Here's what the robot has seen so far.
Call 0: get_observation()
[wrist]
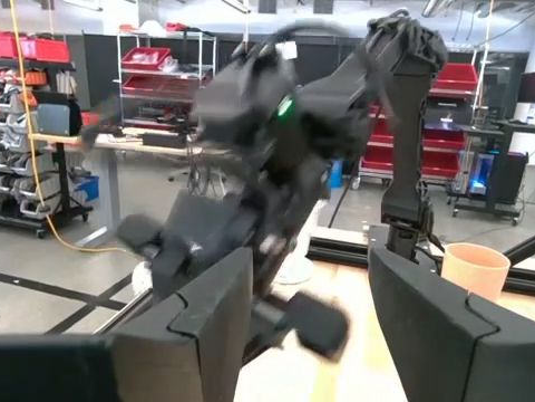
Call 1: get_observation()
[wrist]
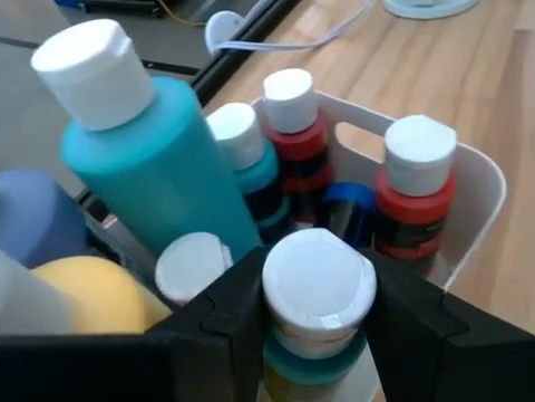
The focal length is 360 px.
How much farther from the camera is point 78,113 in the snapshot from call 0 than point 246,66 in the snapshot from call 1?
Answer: 199.1cm
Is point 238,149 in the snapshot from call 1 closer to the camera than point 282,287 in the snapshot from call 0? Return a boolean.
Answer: true
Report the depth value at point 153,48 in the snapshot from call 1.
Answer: 233.0cm
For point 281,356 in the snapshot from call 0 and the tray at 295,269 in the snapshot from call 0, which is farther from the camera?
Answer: the tray at 295,269 in the snapshot from call 0
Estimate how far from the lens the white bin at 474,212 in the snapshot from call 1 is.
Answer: 16.0cm
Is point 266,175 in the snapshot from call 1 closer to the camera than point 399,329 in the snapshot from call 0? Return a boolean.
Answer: false
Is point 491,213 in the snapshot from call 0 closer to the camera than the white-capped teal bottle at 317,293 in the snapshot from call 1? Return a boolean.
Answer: false
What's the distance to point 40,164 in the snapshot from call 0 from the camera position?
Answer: 257.8cm
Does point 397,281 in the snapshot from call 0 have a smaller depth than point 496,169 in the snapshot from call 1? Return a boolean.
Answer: true
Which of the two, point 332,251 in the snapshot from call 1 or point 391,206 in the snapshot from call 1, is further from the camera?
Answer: point 391,206 in the snapshot from call 1
